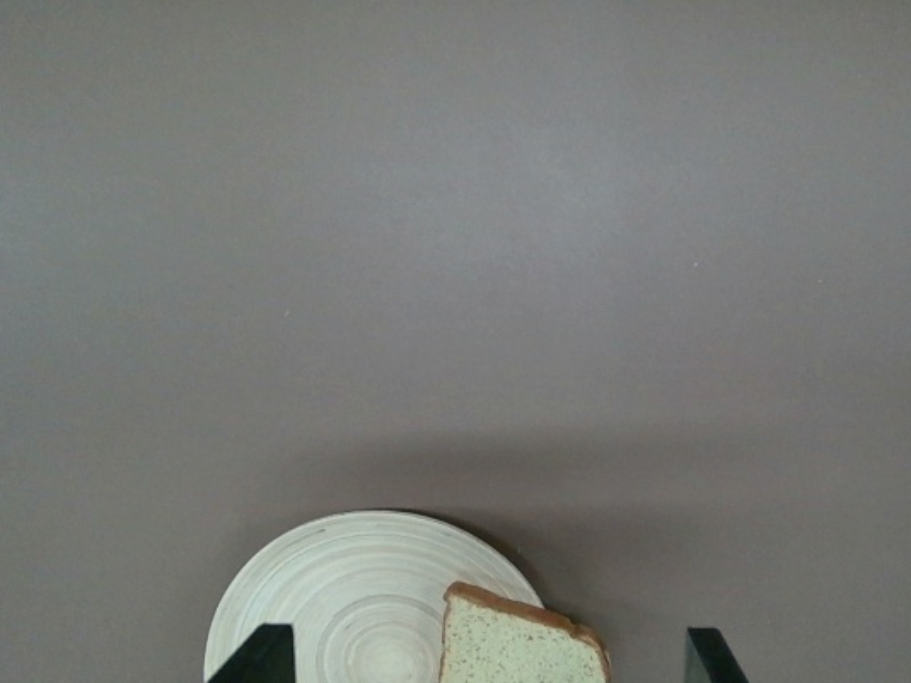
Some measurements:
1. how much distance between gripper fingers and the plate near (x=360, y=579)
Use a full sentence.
The distance separating the plate from the fingertips is 17.0 inches.
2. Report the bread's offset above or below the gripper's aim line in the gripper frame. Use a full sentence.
The up/down offset of the bread from the tool axis, in the gripper's own frame, is 7.6 inches down.
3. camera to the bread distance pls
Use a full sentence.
The estimated depth of the bread from the camera is 20.9 inches.
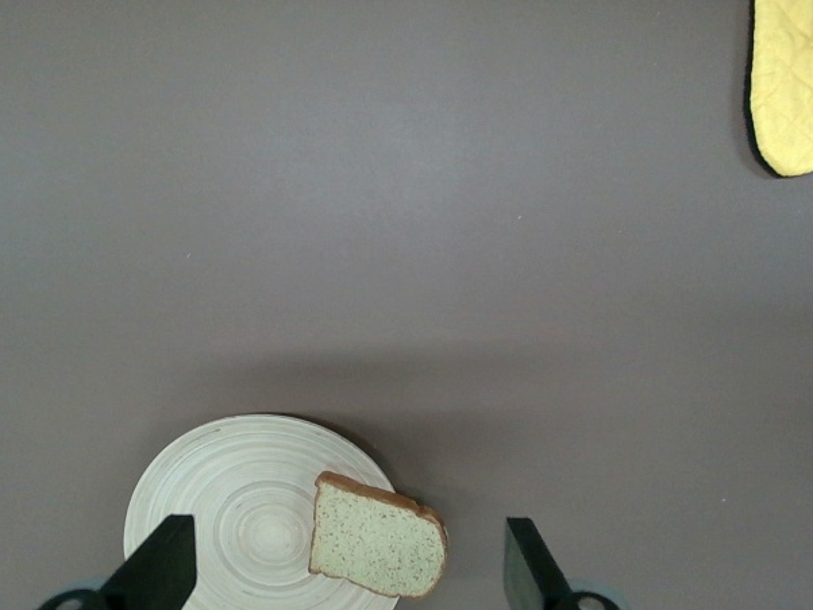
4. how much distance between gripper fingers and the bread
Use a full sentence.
The distance separating the bread from the fingertips is 15.5 inches.
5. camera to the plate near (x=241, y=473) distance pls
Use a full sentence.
The estimated depth of the plate from the camera is 22.0 inches.
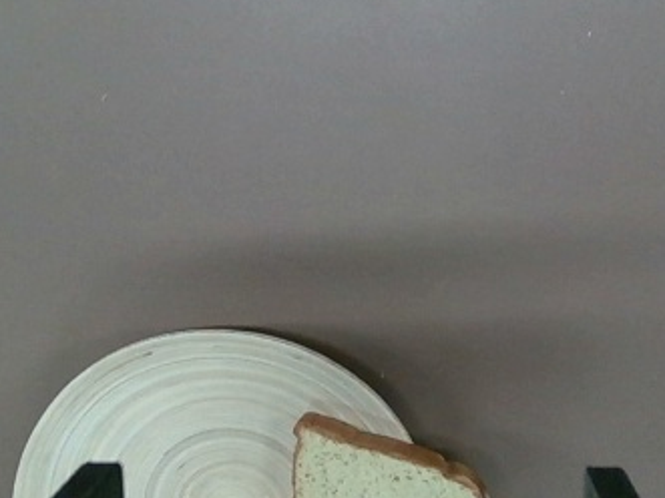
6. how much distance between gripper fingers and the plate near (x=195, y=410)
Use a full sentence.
The distance separating the plate from the fingertips is 16.9 inches.
